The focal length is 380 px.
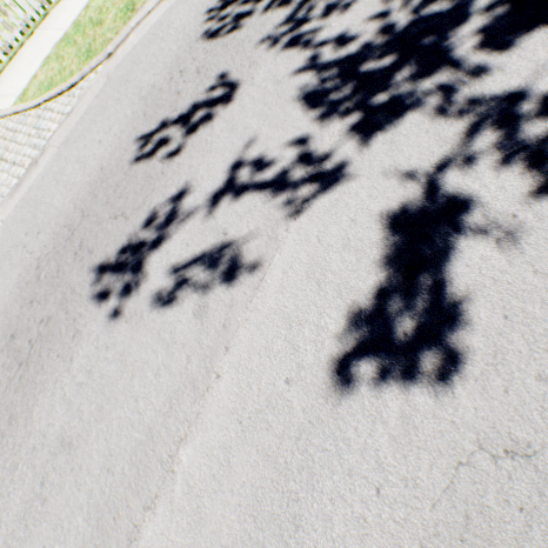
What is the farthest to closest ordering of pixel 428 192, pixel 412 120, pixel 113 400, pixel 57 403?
pixel 57 403
pixel 113 400
pixel 412 120
pixel 428 192

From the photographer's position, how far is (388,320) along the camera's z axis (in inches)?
115

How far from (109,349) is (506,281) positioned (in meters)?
3.61

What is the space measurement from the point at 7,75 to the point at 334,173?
24.9 ft

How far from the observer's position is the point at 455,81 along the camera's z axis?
3.36 meters

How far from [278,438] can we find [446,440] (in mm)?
1186

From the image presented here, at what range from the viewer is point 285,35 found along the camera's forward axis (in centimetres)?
454

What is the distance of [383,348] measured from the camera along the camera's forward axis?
9.46 ft

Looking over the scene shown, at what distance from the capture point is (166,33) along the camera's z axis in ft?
18.6

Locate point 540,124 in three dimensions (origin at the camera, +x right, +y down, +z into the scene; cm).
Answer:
(220, -124, 293)

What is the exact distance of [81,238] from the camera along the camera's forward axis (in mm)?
4704

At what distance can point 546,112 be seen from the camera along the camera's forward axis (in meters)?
2.94

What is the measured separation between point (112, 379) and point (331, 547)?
2375mm

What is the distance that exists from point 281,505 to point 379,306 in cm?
158

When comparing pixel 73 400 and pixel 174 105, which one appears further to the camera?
pixel 174 105

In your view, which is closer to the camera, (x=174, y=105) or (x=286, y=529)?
(x=286, y=529)

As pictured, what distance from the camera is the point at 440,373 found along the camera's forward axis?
8.80 ft

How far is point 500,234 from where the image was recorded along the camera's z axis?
2.80m

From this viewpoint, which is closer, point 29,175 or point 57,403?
point 57,403

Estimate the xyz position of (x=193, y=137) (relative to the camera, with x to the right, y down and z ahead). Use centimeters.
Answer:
(-100, -172, 455)

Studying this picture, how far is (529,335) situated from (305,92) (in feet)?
10.5

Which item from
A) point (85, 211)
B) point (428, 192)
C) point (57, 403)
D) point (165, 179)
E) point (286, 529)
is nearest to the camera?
point (286, 529)

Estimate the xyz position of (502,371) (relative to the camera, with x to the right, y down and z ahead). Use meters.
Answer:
(1.52, 0.63, 2.54)
